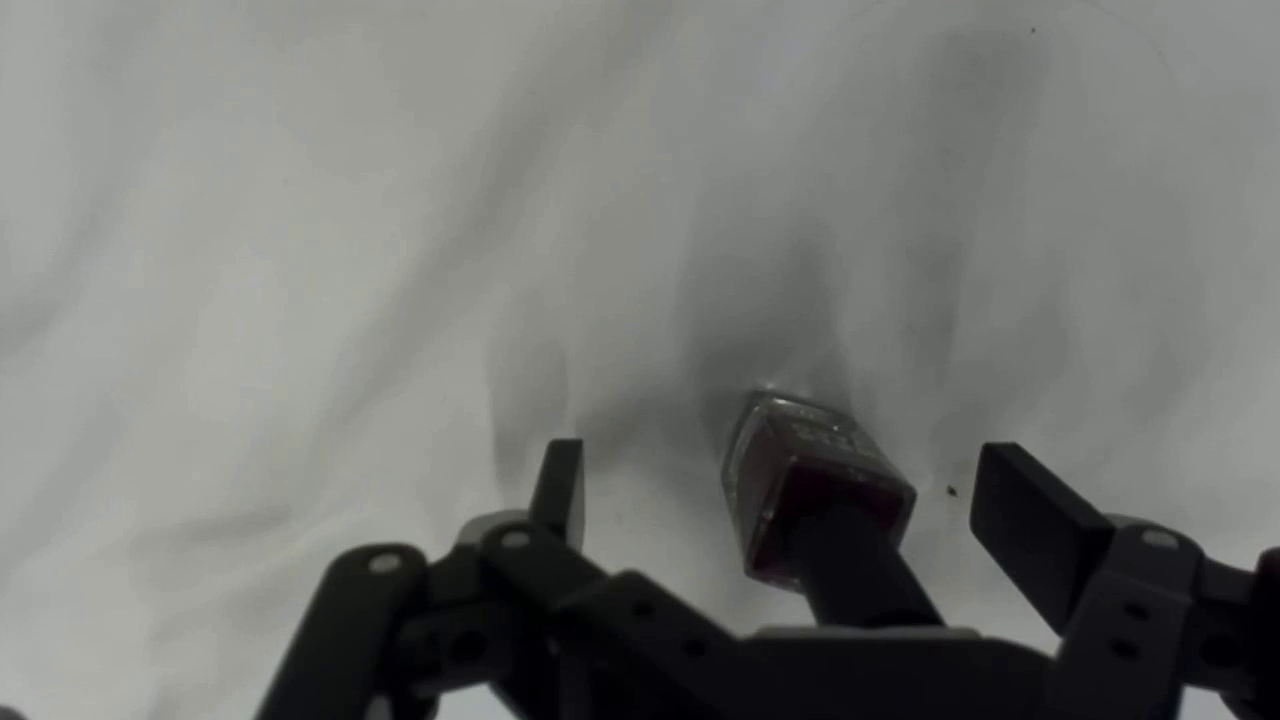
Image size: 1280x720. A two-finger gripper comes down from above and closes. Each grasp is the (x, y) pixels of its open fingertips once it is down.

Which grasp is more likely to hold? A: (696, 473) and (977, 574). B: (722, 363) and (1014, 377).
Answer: A

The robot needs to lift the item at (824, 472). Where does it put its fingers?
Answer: [[699, 514], [971, 543]]

